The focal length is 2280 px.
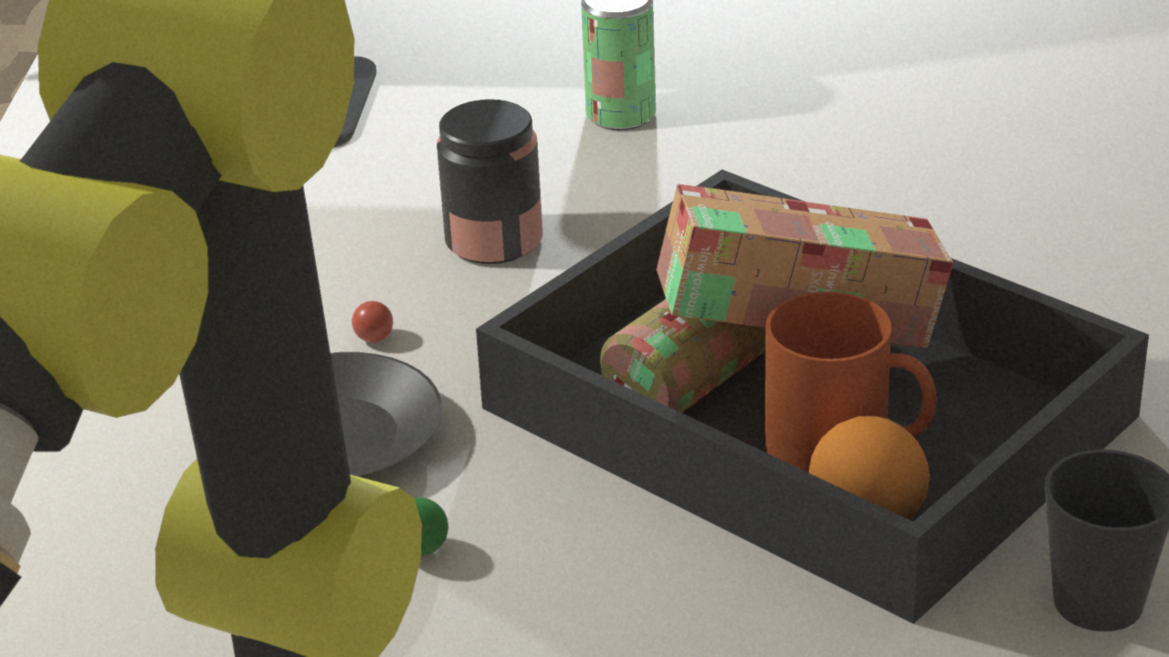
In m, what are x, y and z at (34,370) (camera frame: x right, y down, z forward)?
(-0.245, 0.019, 1.014)

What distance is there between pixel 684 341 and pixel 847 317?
12.2 cm

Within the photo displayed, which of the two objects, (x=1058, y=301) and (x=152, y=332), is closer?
(x=152, y=332)

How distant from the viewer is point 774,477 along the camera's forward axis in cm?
156.4

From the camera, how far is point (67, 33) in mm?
1092

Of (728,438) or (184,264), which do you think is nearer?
(184,264)

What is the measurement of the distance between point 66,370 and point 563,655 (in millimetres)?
592

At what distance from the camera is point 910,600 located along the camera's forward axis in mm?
1528

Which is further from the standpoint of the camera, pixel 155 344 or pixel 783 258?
pixel 783 258

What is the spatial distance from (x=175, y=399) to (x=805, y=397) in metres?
0.506

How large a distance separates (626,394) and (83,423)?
43.7 centimetres

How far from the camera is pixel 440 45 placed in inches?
89.54

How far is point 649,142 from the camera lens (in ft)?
6.871

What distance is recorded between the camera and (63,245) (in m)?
1.005

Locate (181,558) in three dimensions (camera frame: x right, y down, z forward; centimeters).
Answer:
(-22.8, 13.0, 128.7)

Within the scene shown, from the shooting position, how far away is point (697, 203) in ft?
5.520

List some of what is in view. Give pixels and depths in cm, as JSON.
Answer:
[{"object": "can", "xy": [618, 62], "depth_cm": 207.2}, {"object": "mug", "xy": [830, 383], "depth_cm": 161.2}]

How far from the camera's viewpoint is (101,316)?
1016 mm
